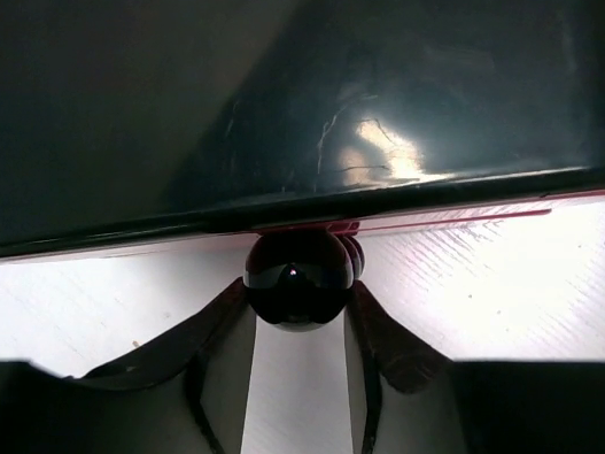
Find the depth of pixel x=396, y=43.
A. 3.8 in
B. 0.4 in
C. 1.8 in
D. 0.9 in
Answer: A. 3.8 in
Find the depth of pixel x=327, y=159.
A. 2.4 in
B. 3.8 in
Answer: B. 3.8 in
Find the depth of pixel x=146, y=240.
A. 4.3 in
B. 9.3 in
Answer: A. 4.3 in
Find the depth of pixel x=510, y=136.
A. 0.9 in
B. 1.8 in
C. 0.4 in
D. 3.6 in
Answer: D. 3.6 in
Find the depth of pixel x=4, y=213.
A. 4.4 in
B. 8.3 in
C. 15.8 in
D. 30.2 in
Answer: A. 4.4 in
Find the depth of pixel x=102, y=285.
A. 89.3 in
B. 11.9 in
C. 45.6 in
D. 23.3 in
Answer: B. 11.9 in
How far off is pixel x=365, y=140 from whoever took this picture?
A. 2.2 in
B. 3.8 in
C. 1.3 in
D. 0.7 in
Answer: B. 3.8 in
